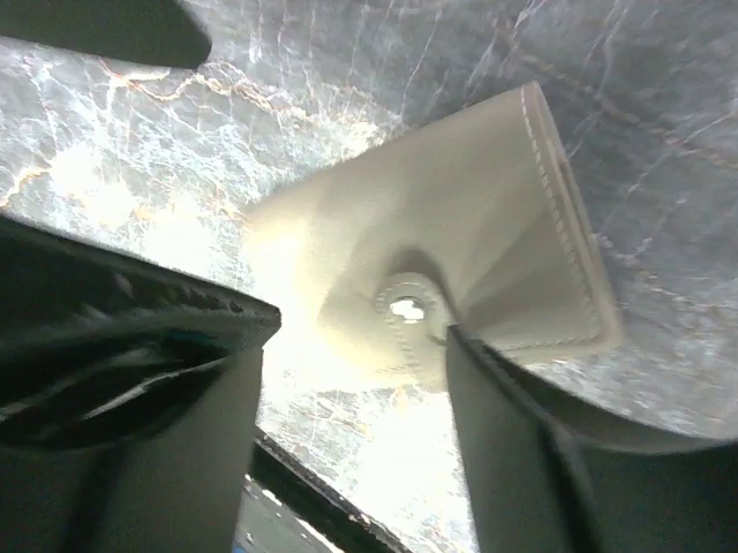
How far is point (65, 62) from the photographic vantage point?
0.663 ft

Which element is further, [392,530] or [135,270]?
[392,530]

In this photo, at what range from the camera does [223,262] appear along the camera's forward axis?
0.206 m

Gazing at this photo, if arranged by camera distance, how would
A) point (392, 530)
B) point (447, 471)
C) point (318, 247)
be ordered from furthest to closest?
point (392, 530) → point (447, 471) → point (318, 247)

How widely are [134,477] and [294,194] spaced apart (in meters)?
0.121

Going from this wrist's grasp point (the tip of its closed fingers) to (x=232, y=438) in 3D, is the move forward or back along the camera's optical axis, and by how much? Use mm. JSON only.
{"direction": "back", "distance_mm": 43}

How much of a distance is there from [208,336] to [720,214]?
129 mm

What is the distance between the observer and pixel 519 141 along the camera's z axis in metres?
0.128

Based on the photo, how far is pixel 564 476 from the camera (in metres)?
0.063

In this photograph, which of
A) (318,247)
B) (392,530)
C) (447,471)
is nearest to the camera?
(318,247)

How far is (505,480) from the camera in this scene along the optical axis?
0.088 metres

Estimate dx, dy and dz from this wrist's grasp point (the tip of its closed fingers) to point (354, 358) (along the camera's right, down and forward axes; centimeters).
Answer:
(-0.1, 1.2, 3.0)

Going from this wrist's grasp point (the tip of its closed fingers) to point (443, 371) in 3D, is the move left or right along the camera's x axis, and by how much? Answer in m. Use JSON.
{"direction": "right", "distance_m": 0.029}

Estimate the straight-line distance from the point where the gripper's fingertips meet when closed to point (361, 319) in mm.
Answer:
20

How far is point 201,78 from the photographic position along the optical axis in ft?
0.584

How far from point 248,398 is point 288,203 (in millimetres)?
74

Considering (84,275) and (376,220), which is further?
(376,220)

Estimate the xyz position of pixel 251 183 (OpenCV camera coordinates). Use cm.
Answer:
(-4.4, -3.5, 18.6)

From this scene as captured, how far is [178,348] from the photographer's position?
3.51 inches

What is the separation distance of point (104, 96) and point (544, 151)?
174 millimetres

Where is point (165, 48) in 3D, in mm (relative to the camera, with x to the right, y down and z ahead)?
(-56, -62, 135)

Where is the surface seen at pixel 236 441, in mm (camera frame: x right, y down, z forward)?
(-30, 37, 111)

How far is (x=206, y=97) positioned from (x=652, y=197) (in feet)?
0.489

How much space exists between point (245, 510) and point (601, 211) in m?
0.232

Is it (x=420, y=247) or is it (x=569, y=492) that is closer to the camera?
(x=569, y=492)

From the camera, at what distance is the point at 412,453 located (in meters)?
0.202

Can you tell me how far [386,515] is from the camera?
0.728ft
